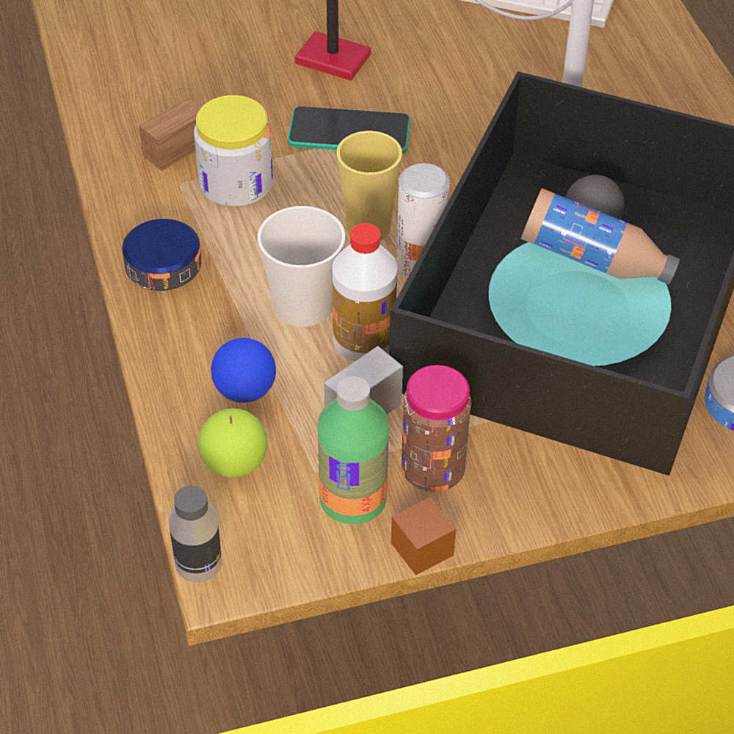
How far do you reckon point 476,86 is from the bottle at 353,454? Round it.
0.7 m
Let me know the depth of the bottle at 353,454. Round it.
1.5 m
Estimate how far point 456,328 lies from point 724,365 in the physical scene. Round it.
0.3 m
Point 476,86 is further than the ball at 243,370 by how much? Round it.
0.4 m
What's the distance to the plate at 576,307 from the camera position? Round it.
1.7 m
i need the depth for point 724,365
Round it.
1.7 m
